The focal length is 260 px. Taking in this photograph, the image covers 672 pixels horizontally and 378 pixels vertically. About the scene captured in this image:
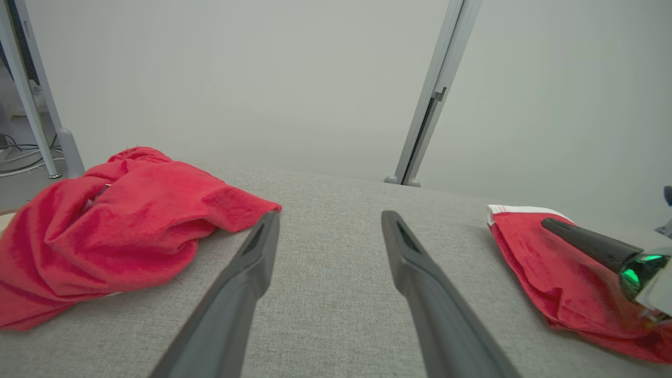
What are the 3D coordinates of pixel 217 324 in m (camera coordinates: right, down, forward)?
(-0.028, 0.030, 0.061)

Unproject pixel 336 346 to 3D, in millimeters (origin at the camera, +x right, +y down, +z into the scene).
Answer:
(1, 103, 179)

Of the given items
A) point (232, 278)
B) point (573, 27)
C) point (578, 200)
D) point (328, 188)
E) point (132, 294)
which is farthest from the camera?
point (578, 200)

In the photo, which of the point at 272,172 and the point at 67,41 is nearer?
the point at 272,172

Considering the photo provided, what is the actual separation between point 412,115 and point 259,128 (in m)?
0.404

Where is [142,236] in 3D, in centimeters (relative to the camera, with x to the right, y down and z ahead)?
(-12.4, 2.4, 16.3)

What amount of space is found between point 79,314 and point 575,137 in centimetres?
102.7

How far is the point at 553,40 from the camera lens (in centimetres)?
57.6

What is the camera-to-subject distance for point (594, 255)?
231 mm

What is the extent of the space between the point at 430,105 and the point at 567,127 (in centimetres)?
38.6

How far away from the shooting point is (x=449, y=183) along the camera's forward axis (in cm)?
77.8

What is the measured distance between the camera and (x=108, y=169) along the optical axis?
0.232 m

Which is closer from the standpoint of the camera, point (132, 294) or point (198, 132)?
point (132, 294)

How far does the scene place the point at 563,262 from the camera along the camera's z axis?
247 mm

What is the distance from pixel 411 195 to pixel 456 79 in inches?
15.93

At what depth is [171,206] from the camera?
18.9 cm

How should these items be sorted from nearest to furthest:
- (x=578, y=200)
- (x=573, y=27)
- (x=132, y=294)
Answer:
(x=132, y=294) → (x=573, y=27) → (x=578, y=200)

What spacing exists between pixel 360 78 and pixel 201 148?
46.9 cm

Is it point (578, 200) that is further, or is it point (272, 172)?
point (578, 200)

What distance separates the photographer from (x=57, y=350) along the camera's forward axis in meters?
0.149

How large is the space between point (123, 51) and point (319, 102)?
0.474 metres

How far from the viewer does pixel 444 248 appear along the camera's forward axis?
28.9cm

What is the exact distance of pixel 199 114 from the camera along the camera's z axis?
0.666 m
